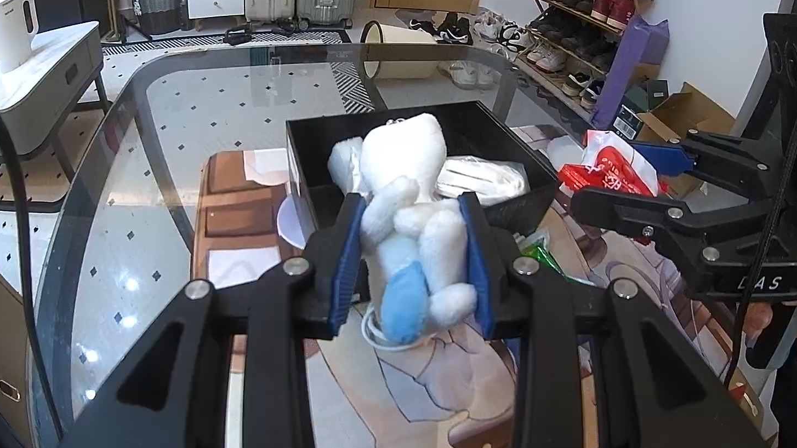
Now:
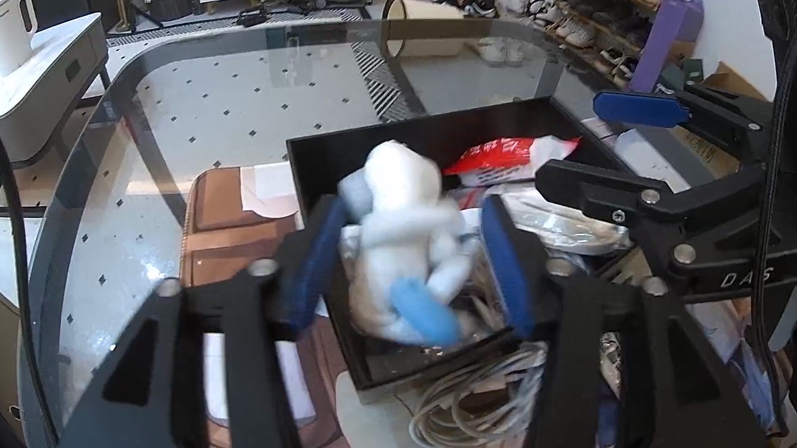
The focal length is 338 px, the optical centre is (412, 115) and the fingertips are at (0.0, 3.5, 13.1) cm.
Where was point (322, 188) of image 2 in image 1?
[319, 170]
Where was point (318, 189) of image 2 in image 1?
[316, 171]
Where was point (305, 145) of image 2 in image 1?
[303, 127]
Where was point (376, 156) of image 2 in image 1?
[373, 134]
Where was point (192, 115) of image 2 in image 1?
[181, 125]
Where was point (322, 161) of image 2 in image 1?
[318, 144]
